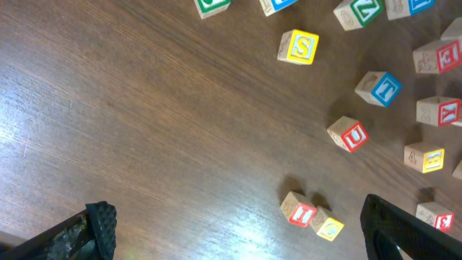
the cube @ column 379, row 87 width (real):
4.3 centimetres
